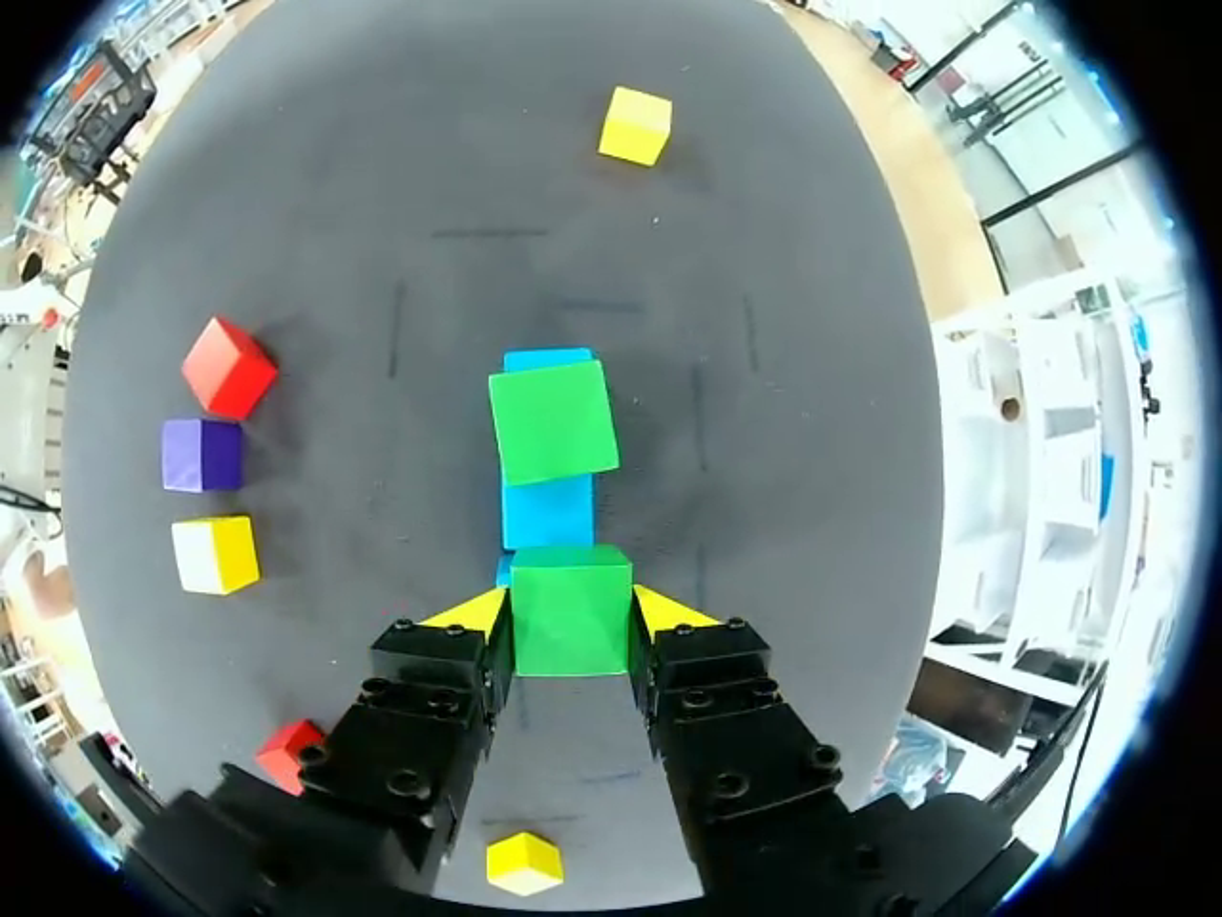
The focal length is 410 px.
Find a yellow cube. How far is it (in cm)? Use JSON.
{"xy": [634, 128], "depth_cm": 15.1}
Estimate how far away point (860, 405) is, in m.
0.189
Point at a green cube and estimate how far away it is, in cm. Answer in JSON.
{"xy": [548, 411], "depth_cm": 10.2}
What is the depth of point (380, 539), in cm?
14.6
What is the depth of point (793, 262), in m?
0.187
